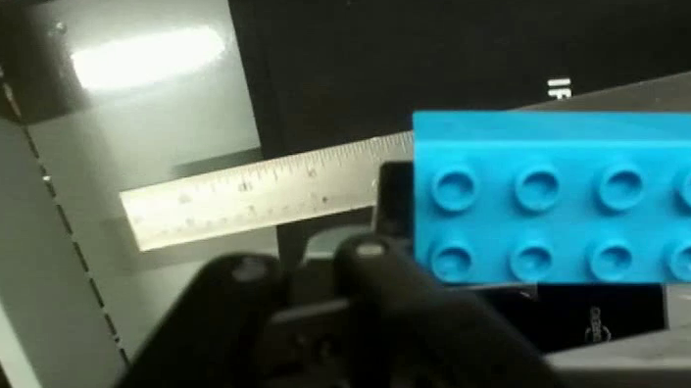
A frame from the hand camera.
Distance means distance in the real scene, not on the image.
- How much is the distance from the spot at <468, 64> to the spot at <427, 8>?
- ~2.4 cm
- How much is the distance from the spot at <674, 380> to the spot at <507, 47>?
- Somewhere around 17.7 cm.
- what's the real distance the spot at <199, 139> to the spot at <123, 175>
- ~4.0 cm
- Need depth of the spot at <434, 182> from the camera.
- 14.3 cm from the camera.
